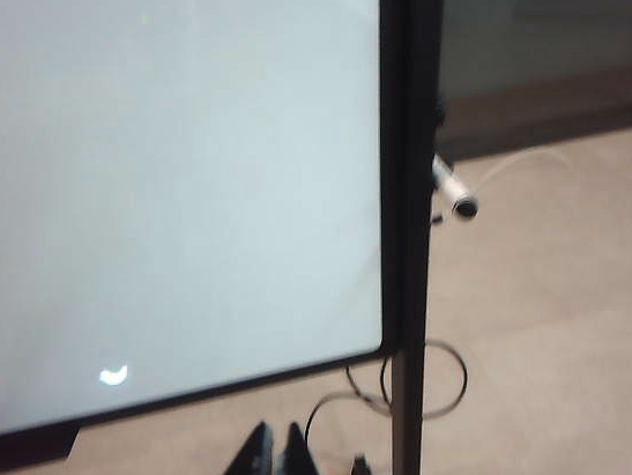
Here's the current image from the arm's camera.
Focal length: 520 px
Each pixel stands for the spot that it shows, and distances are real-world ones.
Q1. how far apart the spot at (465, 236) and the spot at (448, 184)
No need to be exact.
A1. 146 centimeters

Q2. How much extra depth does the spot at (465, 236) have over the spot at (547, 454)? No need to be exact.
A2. 67 centimeters

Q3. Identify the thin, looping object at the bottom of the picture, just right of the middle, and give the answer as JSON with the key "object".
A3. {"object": "dark cable"}

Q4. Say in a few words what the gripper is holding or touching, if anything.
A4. Nothing; it's empty.

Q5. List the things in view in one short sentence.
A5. A large pale panel with a black frame, a dark upright support, a white cylinder with a dark end, a looped dark cable, a light floor and dark gripper tips are in view.

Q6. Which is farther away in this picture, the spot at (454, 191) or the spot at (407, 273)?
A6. the spot at (407, 273)

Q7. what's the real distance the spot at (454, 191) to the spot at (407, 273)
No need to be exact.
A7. 9 centimeters

